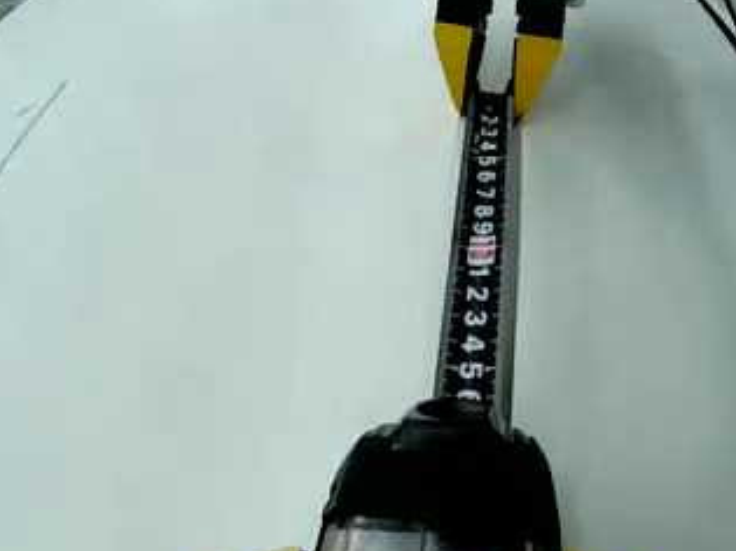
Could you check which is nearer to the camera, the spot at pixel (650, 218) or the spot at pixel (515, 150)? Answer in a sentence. Between the spot at pixel (650, 218) and the spot at pixel (515, 150), the one more in the foreground is the spot at pixel (650, 218).
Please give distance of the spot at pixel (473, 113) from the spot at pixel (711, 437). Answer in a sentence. The spot at pixel (711, 437) lies at a distance from the spot at pixel (473, 113) of about 186 millimetres.
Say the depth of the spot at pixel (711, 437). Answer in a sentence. The estimated depth of the spot at pixel (711, 437) from the camera is 138 millimetres.
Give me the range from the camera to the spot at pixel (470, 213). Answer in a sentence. From where the picture was taken, the spot at pixel (470, 213) is about 204 millimetres away.
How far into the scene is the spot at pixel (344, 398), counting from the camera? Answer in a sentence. The distance between the lens and the spot at pixel (344, 398) is 173 millimetres.
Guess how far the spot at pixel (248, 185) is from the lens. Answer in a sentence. Looking through the camera, the spot at pixel (248, 185) is about 245 millimetres away.
